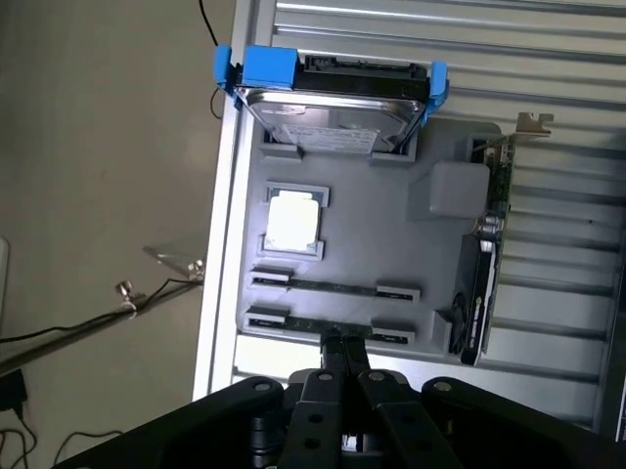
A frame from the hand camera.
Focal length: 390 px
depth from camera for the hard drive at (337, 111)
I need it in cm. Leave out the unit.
20.6
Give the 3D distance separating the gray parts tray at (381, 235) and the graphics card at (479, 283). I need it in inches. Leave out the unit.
3.9
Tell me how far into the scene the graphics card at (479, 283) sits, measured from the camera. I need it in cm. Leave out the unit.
26.3
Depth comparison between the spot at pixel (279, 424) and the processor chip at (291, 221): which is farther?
processor chip at (291, 221)
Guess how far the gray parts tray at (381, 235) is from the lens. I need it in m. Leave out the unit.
0.338
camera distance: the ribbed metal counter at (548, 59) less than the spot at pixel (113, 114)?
yes
